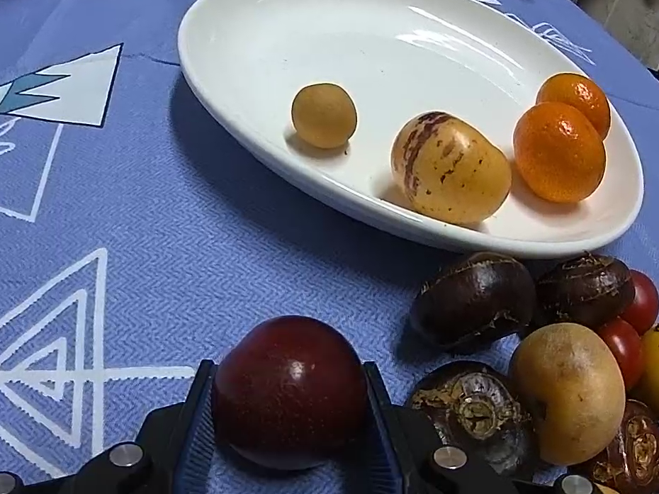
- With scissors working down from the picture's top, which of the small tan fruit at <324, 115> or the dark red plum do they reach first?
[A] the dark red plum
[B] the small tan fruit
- B
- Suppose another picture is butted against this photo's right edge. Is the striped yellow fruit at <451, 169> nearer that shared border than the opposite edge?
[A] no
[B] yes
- B
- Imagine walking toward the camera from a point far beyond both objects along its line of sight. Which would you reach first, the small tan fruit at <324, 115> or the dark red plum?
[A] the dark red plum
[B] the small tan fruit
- B
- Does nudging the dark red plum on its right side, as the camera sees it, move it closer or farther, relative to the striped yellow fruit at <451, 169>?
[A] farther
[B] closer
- A
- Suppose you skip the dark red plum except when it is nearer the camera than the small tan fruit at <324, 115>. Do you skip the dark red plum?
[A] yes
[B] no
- B
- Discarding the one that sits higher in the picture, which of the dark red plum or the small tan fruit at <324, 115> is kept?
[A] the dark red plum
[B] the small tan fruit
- A
